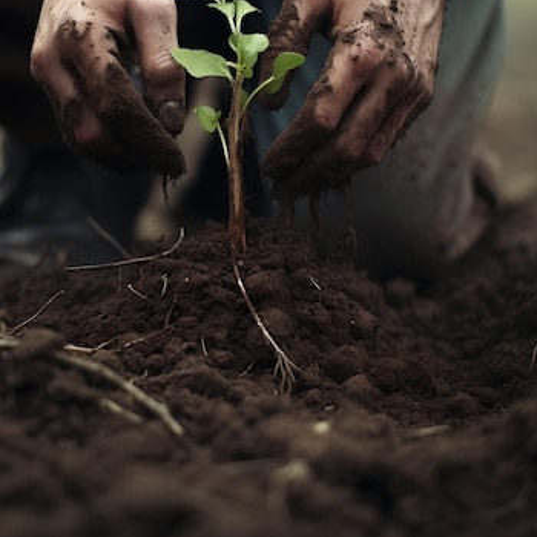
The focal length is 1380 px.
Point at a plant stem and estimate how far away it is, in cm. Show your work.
Pixel: (237, 169)
Opposite edges: (237, 74), (237, 252)
Apparent size = 252 − 74 = 178 px
Actual size ≈ 10.0 cm
Distance from the camera = focal length × actual size / apparent size = 1380 × 10.0 / 178 = 77.5 cm
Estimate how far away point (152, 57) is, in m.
0.749
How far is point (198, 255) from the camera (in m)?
0.783
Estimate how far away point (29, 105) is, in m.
1.134
